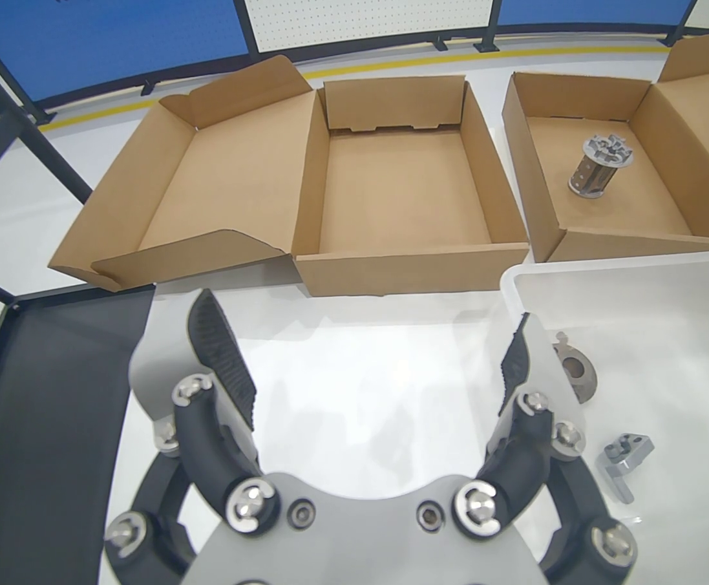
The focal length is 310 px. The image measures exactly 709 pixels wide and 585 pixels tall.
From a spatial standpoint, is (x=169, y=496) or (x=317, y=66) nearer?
(x=169, y=496)

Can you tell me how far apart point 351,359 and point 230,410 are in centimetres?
21.0

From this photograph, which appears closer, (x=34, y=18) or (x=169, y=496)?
(x=169, y=496)

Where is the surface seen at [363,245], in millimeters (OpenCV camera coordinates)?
(10, -54, 357)

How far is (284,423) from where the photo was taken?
264 millimetres

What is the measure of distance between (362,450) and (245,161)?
0.347m

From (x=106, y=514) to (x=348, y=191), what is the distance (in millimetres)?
412

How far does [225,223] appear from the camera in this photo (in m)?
0.327

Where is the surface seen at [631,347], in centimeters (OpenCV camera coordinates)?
(26.1, 5.2, 28.3)

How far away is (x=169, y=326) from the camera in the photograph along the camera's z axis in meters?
0.089

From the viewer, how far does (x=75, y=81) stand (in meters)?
1.313

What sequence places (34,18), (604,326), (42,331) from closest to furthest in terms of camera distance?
(604,326) → (42,331) → (34,18)

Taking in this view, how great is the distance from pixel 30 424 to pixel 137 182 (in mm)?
298

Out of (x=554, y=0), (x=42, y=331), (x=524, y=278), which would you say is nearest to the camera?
(x=524, y=278)

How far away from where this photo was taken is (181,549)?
0.068 metres

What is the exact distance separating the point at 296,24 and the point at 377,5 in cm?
37.3

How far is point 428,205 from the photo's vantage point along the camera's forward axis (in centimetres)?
38.4

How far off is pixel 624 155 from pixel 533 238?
0.139m

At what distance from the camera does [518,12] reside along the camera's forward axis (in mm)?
1459

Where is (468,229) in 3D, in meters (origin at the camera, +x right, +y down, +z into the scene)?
(0.132, -0.073, 0.362)

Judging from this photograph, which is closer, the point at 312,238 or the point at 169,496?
the point at 169,496

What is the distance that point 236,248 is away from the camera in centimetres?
26.4

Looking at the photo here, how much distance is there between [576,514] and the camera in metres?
0.069
